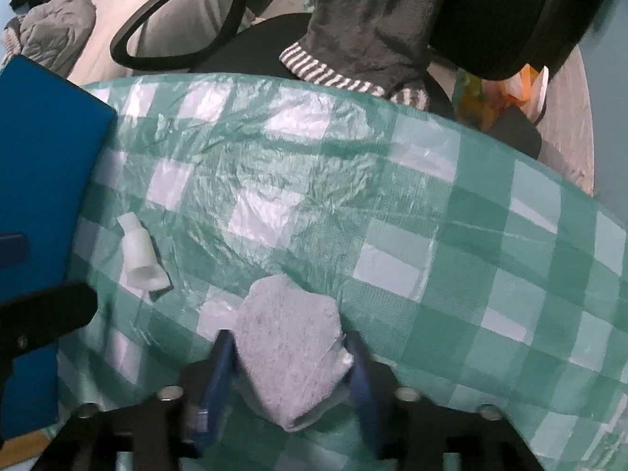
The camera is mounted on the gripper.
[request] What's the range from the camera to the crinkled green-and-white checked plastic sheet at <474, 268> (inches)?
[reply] 4.7 in
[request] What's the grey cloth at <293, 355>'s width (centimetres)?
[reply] 4.0 cm
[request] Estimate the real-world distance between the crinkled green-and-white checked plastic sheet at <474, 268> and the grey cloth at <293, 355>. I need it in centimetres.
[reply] 9.5 cm
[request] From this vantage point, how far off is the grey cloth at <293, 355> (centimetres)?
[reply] 10.0 cm
